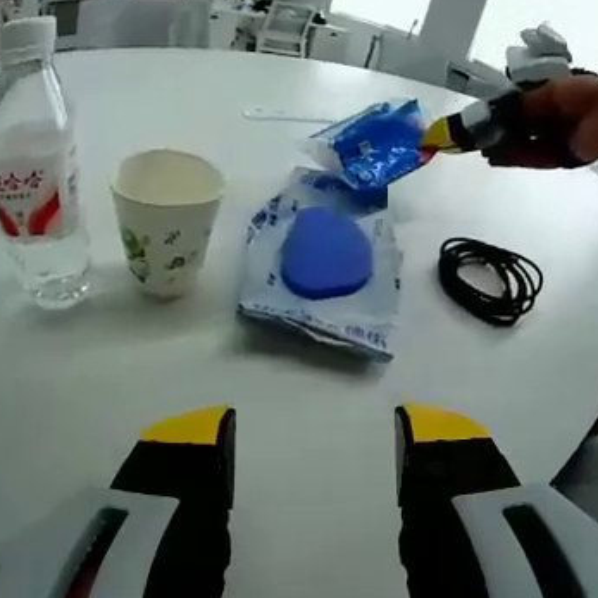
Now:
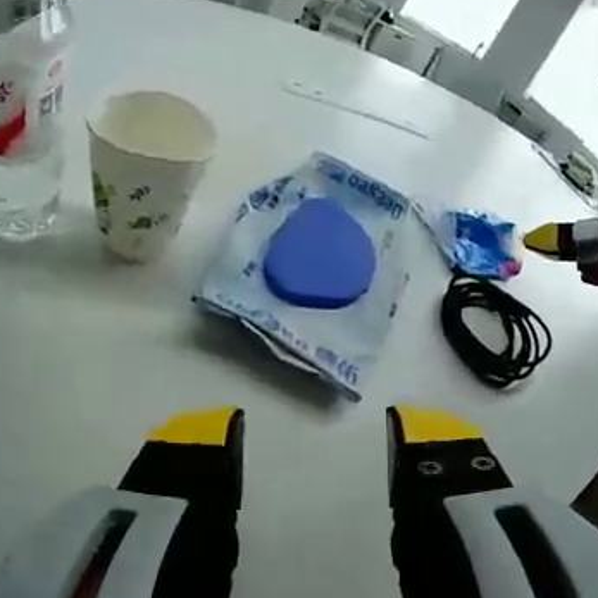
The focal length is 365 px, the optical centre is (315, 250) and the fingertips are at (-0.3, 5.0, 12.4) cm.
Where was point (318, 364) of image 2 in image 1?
[351, 339]
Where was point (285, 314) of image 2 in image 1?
[312, 308]
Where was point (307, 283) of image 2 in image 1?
[322, 279]
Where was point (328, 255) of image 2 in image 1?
[332, 252]
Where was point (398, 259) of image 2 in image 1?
[391, 241]
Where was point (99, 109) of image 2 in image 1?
[115, 176]
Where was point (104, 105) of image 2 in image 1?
[118, 172]
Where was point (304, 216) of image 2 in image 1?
[302, 225]
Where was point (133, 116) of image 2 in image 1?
[148, 175]
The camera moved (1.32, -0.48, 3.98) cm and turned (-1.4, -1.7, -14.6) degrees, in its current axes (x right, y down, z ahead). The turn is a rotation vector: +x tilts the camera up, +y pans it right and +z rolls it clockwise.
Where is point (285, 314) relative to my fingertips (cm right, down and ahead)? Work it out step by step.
Same point in image 1: (312, 308)
Lens distortion: small
With the camera's turn undone = (312, 308) rotated by (1.4, 1.7, 14.6) degrees = (309, 298)
Shift in x = 309 - 285 = 24 px
Pixels from centre = 309 - 315 = -6 px
Depth = (focal length · move right - pixels from centre · move ahead) / shift = (365 · 1.32 - (-6) · 3.98) / 24 = (481.8 - (-23.88)) / 24 = 505.68 / 24 = 21.1 cm
Right of the camera = (x - centre x) · depth / focal length = (285 - 315) · 21.1 / 365 = -1.7 cm
Down from the camera = (y - centre y) · depth / focal length = (314 - 250) · 21.1 / 365 = 3.7 cm
Offset = (right, down, depth) - fingertips = (-1.7, 3.7, 21.1) - (-0.3, 5.0, 12.4) = (-1.4, -1.3, 8.7) cm
Is that point where the fingertips would close? no
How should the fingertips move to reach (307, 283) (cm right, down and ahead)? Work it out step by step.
Same point in image 1: (322, 279)
Lens distortion: small
With the camera's turn undone = (322, 279) rotated by (1.4, 1.7, 14.6) degrees = (326, 272)
Shift in x = 326 - 307 = 19 px
Pixels from centre = 326 - 315 = 11 px
Depth = (focal length · move right - pixels from centre · move ahead) / shift = (365 · 1.32 - 11 · 3.98) / 19 = (481.8 - 43.78) / 19 = 438.02 / 19 = 23.1 cm
Right of the camera = (x - centre x) · depth / focal length = (307 - 315) · 23.1 / 365 = -0.5 cm
Down from the camera = (y - centre y) · depth / focal length = (283 - 250) · 23.1 / 365 = 2.1 cm
Offset = (right, down, depth) - fingertips = (-0.5, 2.1, 23.1) - (-0.3, 5.0, 12.4) = (-0.2, -2.9, 10.7) cm
Is that point where the fingertips would close? no
